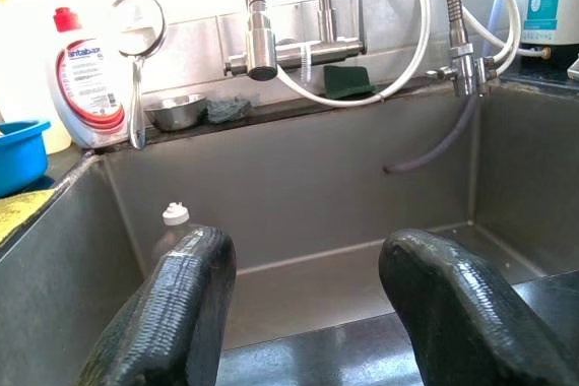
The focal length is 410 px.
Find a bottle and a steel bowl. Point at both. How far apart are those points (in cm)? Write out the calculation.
Bottle: pixel (81, 70), depth: about 47.1 cm
Steel bowl: pixel (178, 112), depth: about 50.9 cm
Offset across the image: about 10.9 cm
Depth offset = 50.9 - 47.1 = 3.8 cm
Distance = sqrt(offset across the image^2 + depth offset^2) = sqrt(10.9^2 + 3.8^2) = 11.5 cm
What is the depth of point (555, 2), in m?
0.484
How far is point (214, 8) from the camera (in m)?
0.521
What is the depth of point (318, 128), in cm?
54.0
